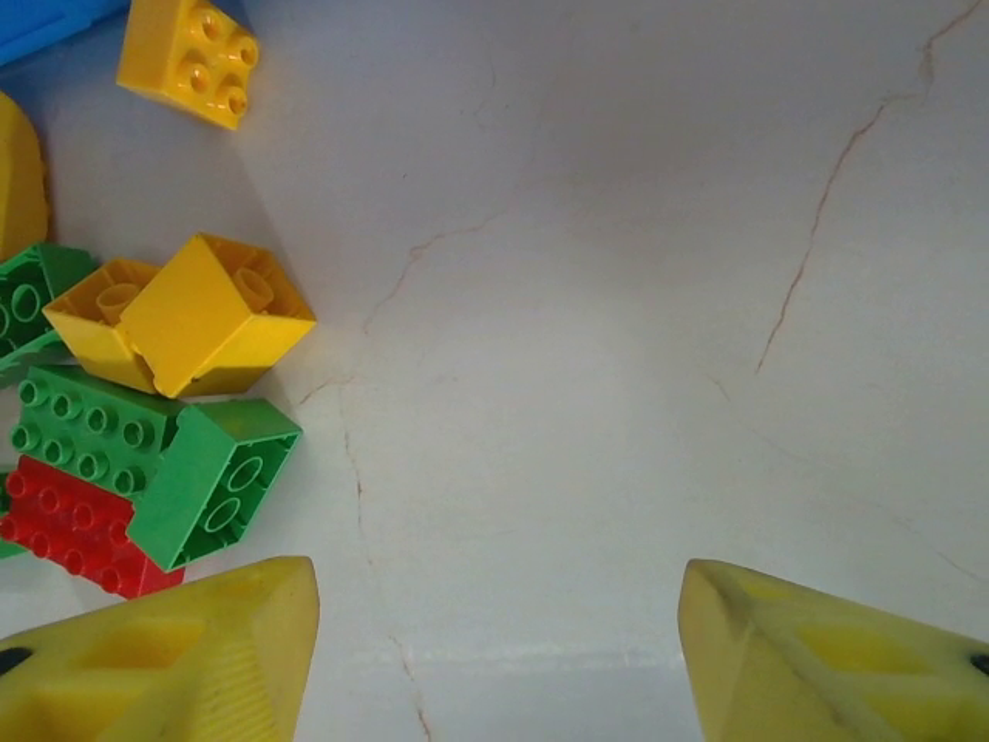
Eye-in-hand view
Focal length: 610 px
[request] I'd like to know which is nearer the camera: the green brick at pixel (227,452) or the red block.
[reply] green brick
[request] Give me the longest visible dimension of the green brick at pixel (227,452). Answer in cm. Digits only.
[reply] 5.6
